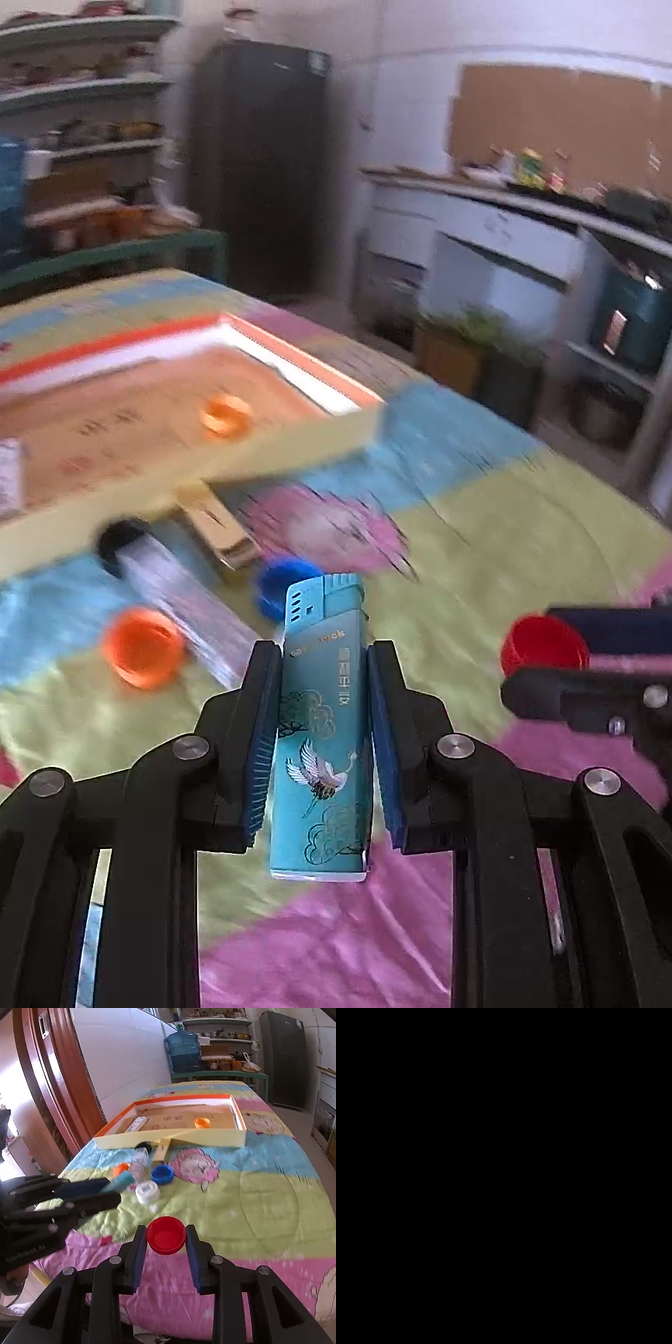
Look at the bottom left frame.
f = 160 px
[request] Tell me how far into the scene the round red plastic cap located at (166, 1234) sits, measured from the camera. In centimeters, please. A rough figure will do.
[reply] 11
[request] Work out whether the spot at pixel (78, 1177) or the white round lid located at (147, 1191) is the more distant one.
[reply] spot at pixel (78, 1177)
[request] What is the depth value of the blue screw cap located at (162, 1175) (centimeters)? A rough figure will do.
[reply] 23
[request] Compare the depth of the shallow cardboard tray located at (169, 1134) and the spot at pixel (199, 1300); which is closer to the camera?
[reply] spot at pixel (199, 1300)
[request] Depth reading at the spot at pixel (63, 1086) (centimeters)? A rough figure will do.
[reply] 32
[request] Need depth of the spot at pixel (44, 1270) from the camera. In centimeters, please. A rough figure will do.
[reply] 14
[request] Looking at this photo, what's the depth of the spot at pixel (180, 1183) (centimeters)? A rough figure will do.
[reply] 21
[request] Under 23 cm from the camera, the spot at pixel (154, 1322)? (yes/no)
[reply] Yes.
